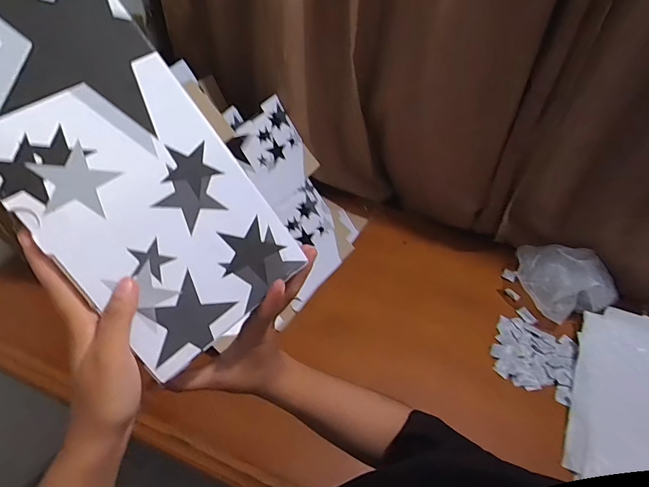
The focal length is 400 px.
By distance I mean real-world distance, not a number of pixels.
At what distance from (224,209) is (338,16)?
64.8 centimetres

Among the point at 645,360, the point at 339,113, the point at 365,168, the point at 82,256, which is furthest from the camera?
the point at 365,168

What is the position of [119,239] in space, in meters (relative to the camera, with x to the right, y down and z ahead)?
(-0.144, -0.003, 0.279)

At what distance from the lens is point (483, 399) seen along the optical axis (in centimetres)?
73.6

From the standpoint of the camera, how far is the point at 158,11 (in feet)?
3.324

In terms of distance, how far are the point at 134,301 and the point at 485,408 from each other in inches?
26.67

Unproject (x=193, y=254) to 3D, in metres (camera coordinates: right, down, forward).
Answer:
(-0.098, 0.008, 0.298)

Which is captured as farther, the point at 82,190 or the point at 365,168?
the point at 365,168

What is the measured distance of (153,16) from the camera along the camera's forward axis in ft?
3.361

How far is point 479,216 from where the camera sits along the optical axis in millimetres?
969

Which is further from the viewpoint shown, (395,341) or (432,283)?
(432,283)

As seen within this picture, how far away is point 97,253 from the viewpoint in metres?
0.272

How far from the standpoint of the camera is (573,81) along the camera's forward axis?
2.292ft

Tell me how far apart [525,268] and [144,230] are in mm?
798

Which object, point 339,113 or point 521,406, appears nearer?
point 521,406

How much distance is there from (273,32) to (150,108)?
65.3 cm

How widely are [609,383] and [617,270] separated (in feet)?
0.958

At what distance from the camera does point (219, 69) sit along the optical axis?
101.9 cm

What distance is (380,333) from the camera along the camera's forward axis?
83.6 centimetres

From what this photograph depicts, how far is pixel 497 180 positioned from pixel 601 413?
1.556 ft

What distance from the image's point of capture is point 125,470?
1.249m

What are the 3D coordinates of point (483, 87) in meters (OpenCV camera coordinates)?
(0.304, -0.298, 0.760)

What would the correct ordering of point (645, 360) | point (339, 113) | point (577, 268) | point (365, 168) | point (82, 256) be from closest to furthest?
point (82, 256) → point (645, 360) → point (577, 268) → point (339, 113) → point (365, 168)
